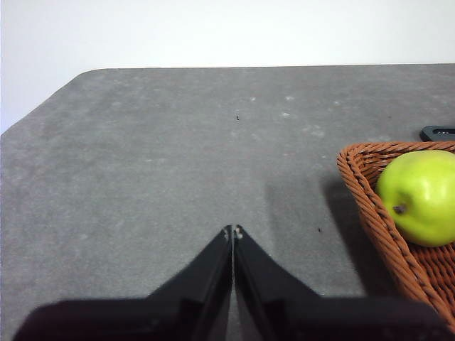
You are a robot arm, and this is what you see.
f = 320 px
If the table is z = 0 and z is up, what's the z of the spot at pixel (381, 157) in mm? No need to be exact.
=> 54
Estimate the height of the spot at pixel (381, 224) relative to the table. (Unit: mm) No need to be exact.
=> 65
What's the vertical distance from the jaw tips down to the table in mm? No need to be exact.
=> 117
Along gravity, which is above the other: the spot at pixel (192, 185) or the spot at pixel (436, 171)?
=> spot at pixel (436, 171)
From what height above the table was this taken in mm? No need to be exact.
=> 214
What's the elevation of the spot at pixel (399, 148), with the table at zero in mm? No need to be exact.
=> 62
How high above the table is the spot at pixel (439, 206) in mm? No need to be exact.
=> 66
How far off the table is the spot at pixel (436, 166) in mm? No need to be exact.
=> 83
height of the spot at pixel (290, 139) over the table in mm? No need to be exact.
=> 0
